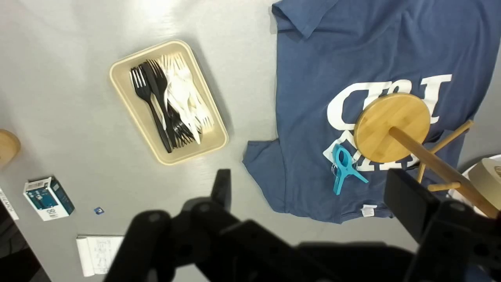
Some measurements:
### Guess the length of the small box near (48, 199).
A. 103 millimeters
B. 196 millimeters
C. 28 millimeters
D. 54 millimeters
A.

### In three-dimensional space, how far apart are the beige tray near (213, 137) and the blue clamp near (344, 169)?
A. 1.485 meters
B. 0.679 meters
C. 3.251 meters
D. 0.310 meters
D.

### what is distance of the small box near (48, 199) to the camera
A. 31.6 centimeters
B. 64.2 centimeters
B.

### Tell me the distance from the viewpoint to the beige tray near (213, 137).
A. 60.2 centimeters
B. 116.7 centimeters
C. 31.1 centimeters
A.

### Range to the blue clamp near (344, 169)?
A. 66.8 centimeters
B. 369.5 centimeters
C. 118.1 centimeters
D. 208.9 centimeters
A.

